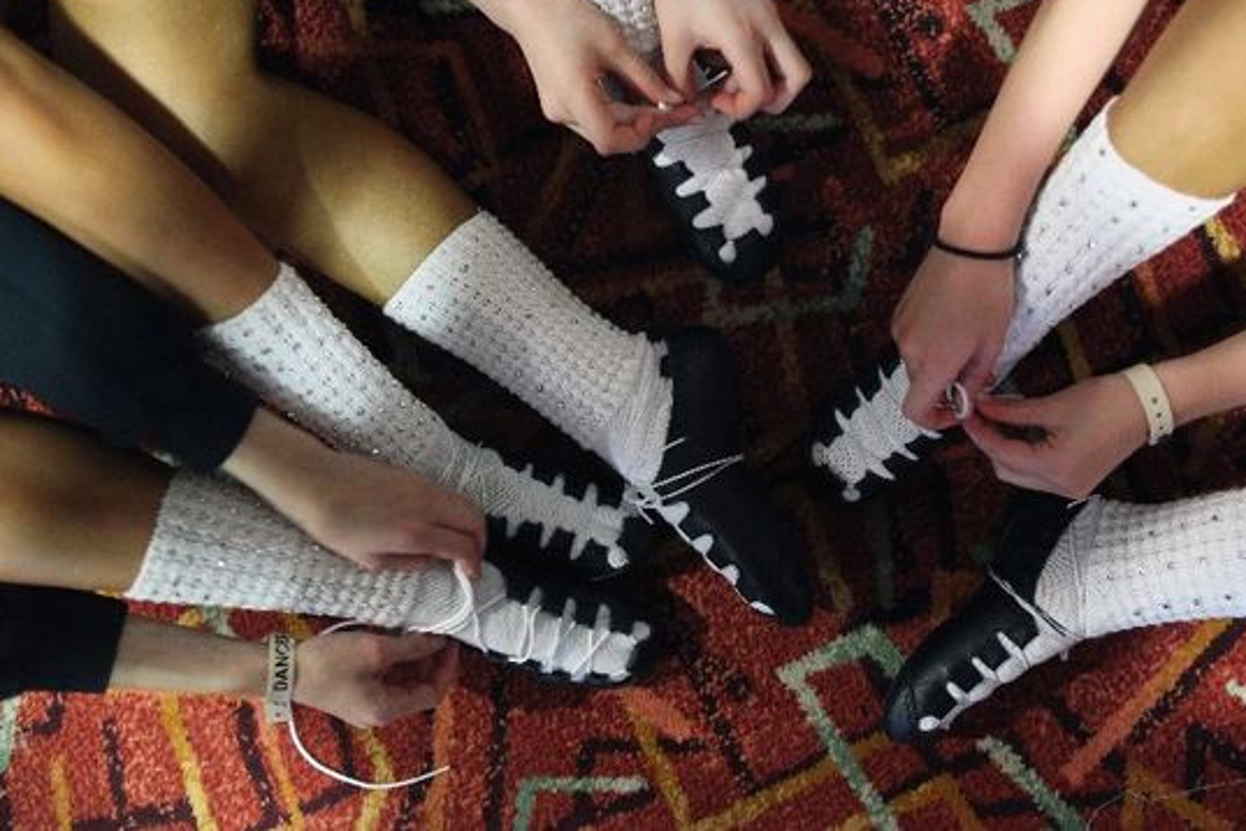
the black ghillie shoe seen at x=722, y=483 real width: 0.08 meters
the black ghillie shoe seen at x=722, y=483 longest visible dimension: 0.22 meters
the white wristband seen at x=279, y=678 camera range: 1.25 meters
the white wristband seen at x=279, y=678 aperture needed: 0.02 meters
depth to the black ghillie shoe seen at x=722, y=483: 1.28 meters
